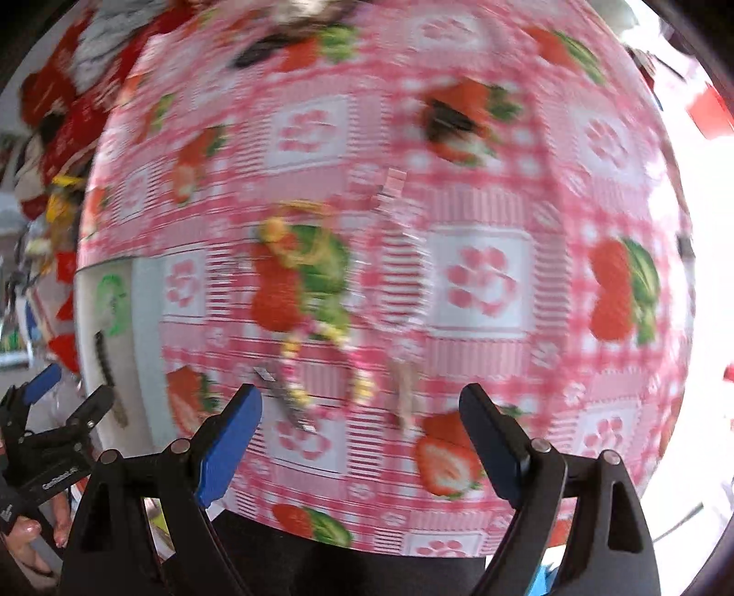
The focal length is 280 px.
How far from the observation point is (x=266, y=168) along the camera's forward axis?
19.6 centimetres

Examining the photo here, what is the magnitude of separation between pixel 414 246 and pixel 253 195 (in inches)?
5.24

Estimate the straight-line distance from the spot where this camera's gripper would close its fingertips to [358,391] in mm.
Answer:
62

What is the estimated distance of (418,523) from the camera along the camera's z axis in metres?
0.185

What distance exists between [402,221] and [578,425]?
0.639 ft

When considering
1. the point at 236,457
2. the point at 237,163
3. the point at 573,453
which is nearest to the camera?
the point at 236,457

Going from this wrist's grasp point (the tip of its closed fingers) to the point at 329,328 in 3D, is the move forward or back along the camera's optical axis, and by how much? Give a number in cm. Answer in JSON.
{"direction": "forward", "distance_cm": 6.2}

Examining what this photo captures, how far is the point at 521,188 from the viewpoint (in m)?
0.149

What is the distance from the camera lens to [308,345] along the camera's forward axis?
0.196 meters

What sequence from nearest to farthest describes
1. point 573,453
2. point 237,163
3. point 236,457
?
point 236,457 → point 573,453 → point 237,163

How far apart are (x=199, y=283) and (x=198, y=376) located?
0.288 feet

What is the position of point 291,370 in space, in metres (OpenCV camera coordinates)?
(-0.050, 0.042, 0.201)

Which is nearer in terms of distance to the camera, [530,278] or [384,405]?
[530,278]

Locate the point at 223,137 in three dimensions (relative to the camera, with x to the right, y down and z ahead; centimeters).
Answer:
(-12.9, -16.5, 20.6)

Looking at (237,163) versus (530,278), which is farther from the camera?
(237,163)

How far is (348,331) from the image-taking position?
188mm

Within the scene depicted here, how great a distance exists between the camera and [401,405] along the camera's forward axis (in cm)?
18.2

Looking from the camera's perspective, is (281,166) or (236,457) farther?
(281,166)

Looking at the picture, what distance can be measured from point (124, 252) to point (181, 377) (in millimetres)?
187

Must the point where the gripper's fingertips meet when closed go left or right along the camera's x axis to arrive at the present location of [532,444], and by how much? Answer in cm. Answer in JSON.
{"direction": "right", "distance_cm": 4.9}

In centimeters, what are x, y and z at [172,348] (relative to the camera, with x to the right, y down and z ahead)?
(-18.9, 3.6, 23.9)

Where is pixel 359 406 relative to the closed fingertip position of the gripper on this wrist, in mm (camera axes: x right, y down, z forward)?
(-1, 29, 61)

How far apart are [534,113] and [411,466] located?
0.278 meters

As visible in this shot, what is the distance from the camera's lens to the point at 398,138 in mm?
168

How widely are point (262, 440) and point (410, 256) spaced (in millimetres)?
193

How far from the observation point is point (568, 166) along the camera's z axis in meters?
0.136

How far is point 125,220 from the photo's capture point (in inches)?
10.17
